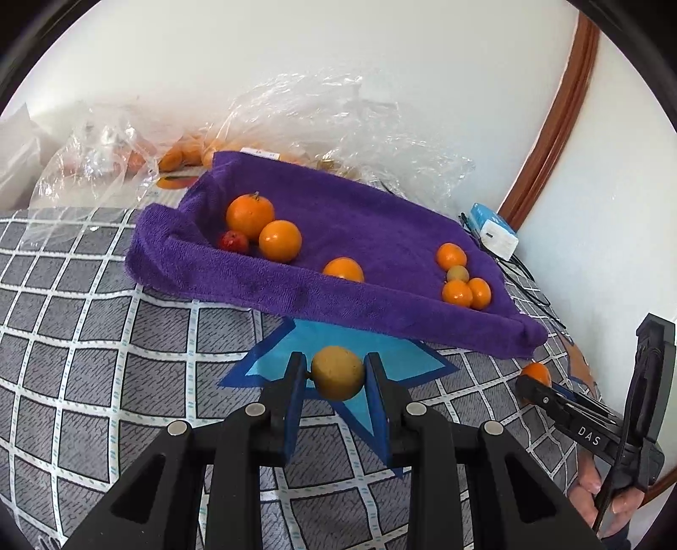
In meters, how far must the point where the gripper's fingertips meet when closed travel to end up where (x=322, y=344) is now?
0.039

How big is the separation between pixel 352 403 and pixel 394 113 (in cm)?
44.9

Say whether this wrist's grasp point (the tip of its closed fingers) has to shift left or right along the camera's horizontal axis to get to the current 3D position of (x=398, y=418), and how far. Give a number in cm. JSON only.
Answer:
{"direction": "right", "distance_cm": 2.1}

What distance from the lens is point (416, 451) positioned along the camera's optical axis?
2.47 inches

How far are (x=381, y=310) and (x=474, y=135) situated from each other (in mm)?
515

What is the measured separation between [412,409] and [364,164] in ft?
1.201

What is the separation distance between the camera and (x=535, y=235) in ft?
1.720

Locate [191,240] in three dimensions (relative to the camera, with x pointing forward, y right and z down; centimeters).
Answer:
(14.4, -9.0, -3.4)

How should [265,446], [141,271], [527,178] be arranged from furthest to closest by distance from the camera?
[527,178] > [141,271] > [265,446]

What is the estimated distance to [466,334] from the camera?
0.203 metres

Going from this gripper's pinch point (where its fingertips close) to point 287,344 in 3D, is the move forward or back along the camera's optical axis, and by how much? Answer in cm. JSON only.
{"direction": "forward", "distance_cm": 2.8}

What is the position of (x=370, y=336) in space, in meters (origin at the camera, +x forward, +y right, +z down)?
(0.188, 0.027, 0.032)

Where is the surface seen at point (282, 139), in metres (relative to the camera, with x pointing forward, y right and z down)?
(0.326, -0.076, -0.224)

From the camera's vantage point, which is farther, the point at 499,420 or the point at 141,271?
the point at 499,420

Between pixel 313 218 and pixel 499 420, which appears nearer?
pixel 499 420

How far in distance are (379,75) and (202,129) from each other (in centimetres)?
30.0

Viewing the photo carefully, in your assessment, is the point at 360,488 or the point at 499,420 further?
the point at 499,420

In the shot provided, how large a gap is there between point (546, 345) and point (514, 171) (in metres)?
0.506

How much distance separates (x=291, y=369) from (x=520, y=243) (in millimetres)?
727

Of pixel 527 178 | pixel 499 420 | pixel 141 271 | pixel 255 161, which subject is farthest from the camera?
pixel 527 178

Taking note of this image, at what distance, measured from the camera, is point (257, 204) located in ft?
0.633

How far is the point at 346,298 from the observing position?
0.539 ft

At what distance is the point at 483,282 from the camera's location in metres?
0.252

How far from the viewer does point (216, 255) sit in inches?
5.49

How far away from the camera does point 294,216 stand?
0.262m

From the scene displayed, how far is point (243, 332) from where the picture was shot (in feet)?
0.494

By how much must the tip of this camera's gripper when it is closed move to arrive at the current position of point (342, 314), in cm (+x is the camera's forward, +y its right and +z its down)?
(4.2, 0.6, -2.1)
